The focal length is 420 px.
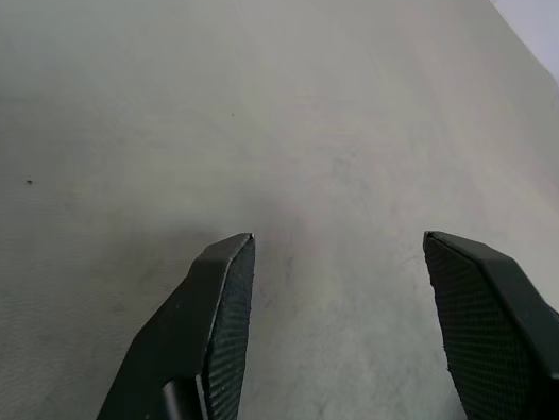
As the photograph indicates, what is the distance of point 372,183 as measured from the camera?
0.18m

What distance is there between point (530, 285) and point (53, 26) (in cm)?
13.1

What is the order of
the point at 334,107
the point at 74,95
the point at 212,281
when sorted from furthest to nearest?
the point at 334,107, the point at 74,95, the point at 212,281

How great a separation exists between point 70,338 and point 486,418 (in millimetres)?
82

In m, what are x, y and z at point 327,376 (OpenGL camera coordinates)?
(0.015, -0.051, -0.125)

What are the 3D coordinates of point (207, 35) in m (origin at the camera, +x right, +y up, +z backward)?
(-0.025, 0.062, -0.149)

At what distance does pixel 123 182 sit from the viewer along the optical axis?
0.11 meters

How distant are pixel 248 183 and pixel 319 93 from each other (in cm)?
6.8

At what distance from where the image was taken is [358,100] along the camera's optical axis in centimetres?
20.0

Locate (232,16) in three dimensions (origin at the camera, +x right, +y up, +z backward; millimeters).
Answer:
(-18, 75, -161)

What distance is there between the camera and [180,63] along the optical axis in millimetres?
136

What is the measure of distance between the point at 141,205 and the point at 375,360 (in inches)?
3.63

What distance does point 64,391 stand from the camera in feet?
0.28

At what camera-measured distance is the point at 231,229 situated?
123 millimetres

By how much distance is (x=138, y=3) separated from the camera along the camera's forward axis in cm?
13.5

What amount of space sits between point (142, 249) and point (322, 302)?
6.0cm

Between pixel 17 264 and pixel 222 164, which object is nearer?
pixel 17 264

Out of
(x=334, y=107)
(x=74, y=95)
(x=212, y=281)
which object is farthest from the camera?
(x=334, y=107)

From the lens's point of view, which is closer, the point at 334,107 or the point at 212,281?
the point at 212,281

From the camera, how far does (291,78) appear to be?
171 mm

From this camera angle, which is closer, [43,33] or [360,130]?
[43,33]

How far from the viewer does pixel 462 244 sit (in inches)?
3.39

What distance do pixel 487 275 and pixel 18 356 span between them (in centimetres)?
8.9
